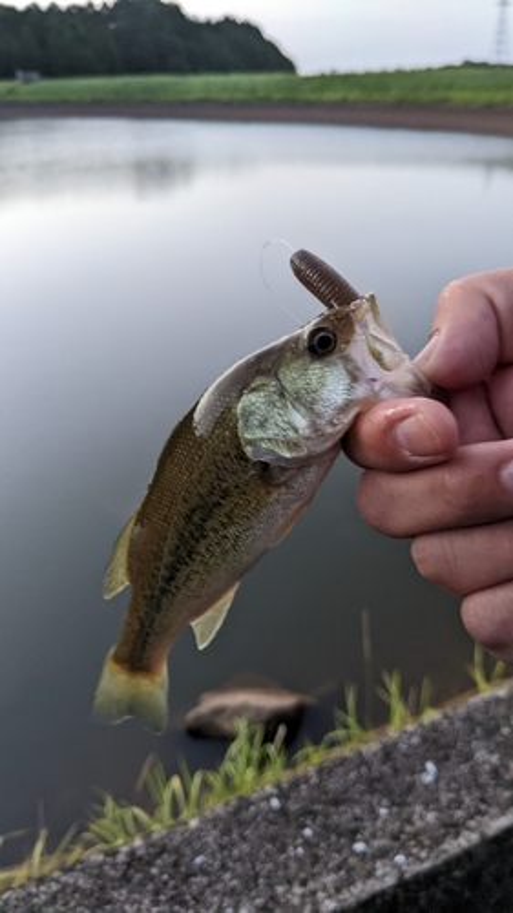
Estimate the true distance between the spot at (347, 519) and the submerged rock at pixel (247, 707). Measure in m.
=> It comes to 0.87m.
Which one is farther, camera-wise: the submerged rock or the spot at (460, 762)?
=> The more distant is the submerged rock.
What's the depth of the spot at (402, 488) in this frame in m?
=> I'd estimate 1.16m.
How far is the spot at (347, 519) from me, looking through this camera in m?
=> Looks like 2.72m.
